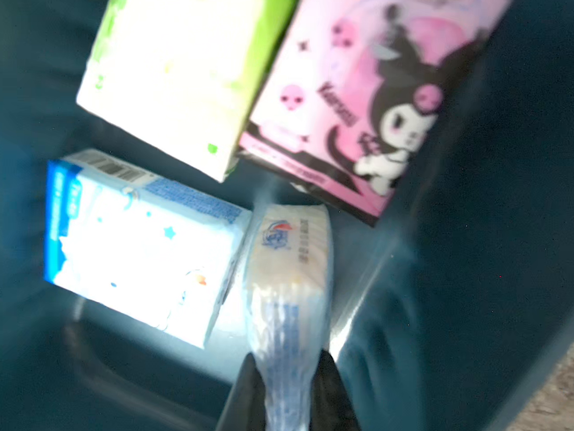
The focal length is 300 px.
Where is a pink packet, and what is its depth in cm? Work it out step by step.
Location: (399, 11)
Opposite edges: (292, 21), (443, 108)
Apparent size = sqrt((443 - 292)**2 + (108 - 21)**2) = 174 px
Physical size ~ 4.8 cm
Distance = focal length * physical size / apparent size = 300 * 4.8 / 174 = 8.3 cm
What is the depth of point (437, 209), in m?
0.117
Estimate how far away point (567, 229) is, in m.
0.073
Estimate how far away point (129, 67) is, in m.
0.089
